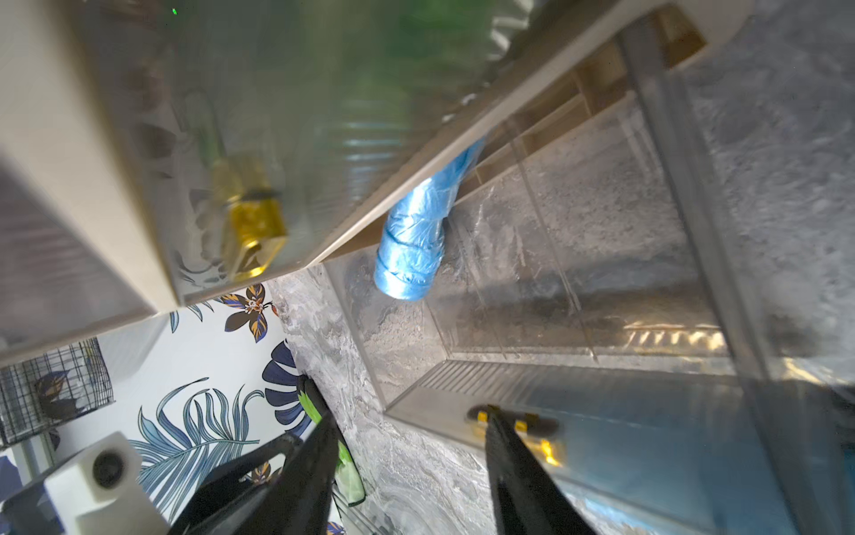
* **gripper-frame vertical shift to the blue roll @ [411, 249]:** 0.6 inches up.
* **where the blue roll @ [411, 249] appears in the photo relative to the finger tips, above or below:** Above.
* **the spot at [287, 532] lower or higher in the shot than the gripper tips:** Lower.
